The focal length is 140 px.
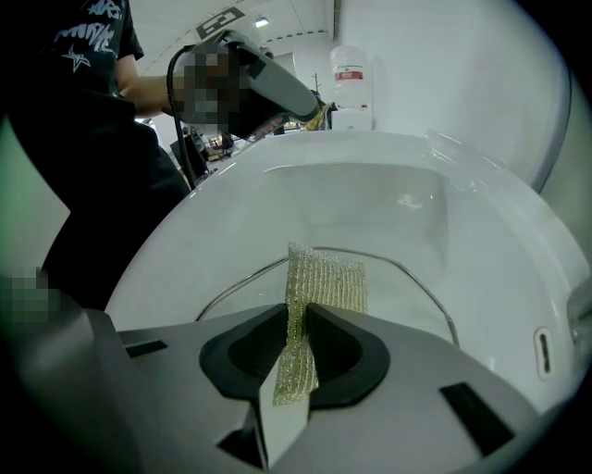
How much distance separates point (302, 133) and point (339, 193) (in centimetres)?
23.4

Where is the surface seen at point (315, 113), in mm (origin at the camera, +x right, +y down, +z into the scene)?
(19, -119, 110)

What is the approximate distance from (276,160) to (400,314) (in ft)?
1.092

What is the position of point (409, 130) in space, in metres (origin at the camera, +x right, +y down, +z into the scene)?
(0.466, -0.438, 0.400)

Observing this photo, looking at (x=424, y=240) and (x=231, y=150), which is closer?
(x=424, y=240)

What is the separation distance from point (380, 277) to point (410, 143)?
0.362 meters

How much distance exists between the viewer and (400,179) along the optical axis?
7.90 inches

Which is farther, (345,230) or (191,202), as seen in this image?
(345,230)

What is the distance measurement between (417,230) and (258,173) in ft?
1.042

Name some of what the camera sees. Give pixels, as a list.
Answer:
- gold mesh scrubbing cloth (326, 277)

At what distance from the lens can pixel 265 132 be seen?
0.150 meters

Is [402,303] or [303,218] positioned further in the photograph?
[303,218]

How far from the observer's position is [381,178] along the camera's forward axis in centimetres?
20.8

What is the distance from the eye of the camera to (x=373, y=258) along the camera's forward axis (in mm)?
218

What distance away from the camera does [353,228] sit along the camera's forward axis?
0.831ft

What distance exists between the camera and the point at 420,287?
0.169m

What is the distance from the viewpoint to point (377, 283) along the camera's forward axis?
0.191 meters

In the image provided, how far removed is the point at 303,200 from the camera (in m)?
0.247
